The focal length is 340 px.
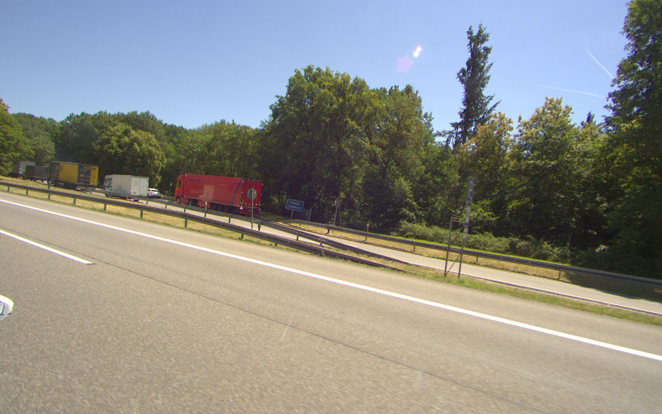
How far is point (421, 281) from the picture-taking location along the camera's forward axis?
403 inches

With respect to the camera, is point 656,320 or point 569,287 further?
point 569,287

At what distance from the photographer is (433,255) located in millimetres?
22038

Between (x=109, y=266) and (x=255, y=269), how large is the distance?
302cm

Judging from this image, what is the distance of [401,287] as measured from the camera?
8558 mm

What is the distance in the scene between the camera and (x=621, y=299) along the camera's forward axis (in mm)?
12939

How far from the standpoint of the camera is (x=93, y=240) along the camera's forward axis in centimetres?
955

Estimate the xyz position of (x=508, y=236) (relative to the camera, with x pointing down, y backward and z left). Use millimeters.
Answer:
(1848, -31793, -16402)

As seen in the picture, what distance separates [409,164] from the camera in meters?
39.4

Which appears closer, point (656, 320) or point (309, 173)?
point (656, 320)

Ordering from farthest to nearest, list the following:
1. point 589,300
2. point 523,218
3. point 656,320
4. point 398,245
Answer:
point 523,218 > point 398,245 > point 589,300 > point 656,320

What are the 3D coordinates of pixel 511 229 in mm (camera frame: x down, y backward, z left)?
(1210, -31089, -16356)

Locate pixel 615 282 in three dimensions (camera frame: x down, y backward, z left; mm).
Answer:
(3397, -18120, -15075)

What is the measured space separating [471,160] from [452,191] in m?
4.38

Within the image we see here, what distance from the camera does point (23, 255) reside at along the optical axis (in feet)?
21.9

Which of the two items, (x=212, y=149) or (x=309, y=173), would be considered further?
(x=212, y=149)

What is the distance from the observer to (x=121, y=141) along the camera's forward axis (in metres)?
75.1

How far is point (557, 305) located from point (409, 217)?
92.8 ft

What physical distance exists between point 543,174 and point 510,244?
7944 mm

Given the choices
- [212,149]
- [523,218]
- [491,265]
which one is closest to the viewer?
[491,265]

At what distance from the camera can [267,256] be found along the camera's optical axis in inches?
435

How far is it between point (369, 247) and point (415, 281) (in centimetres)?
1237

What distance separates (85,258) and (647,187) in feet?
98.4
